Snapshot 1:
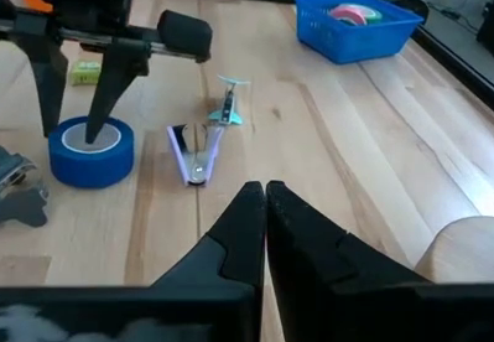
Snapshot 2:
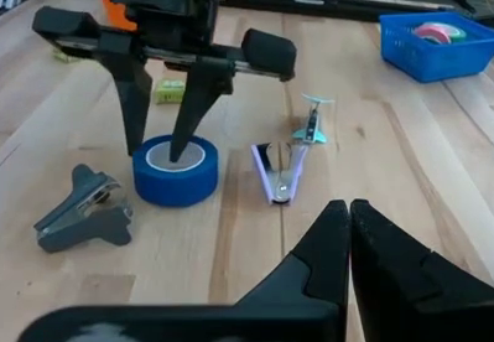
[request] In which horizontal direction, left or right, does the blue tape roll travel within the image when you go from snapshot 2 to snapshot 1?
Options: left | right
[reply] left
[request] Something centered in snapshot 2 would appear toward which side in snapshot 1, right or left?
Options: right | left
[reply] left
